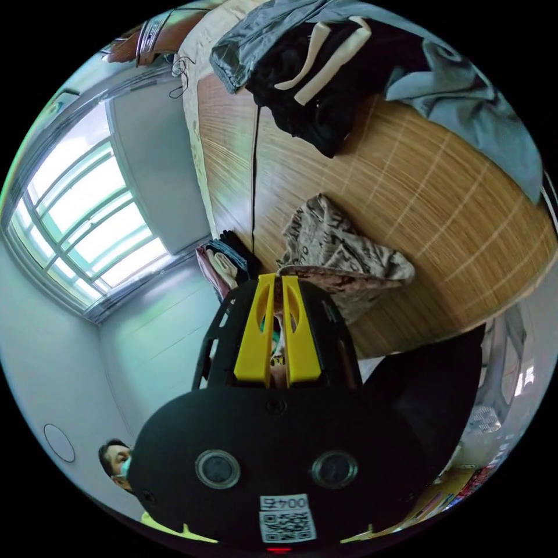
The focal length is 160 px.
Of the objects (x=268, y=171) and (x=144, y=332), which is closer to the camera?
(x=268, y=171)

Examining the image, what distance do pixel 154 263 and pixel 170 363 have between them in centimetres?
185.3

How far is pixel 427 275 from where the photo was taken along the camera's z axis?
28.0 centimetres

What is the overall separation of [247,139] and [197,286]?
2.75m

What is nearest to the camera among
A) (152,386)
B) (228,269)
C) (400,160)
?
(400,160)

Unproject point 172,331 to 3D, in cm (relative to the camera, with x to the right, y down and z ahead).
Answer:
(-186.6, 80.5, 236.6)

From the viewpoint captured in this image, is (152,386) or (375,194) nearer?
(375,194)

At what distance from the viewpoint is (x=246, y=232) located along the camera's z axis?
1058mm

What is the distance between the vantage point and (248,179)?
702mm

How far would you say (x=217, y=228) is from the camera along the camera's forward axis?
66.82 inches

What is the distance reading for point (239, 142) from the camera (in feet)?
1.91

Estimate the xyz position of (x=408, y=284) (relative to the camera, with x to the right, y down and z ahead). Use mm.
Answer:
(317, 0, 333)

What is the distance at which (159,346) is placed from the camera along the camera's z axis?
2.19m

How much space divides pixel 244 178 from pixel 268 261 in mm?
501

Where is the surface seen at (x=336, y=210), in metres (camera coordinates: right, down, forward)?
(0.154, -0.206, 0.408)

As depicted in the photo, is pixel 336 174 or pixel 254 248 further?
pixel 254 248

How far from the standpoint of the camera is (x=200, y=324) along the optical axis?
2.52 m

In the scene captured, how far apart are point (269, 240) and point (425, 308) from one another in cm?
74.4

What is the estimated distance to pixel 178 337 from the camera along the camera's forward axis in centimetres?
233.5

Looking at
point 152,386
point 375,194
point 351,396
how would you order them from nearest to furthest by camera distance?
point 351,396
point 375,194
point 152,386

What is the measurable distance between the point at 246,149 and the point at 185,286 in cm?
281.9

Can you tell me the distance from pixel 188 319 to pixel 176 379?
102.9 cm

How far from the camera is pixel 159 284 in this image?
2.67 meters
